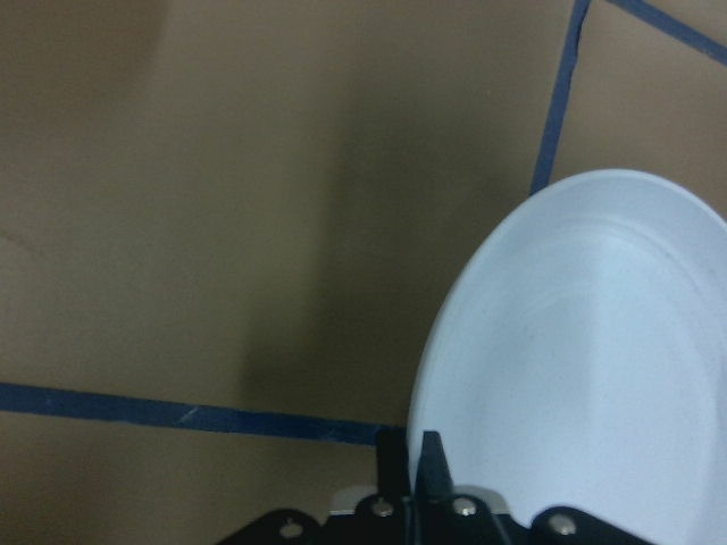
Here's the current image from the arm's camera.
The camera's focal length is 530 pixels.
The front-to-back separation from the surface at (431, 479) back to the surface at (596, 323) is 9.9 centimetres.
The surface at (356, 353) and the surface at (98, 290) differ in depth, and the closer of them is the surface at (98, 290).
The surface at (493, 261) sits 19.9 centimetres from the camera.
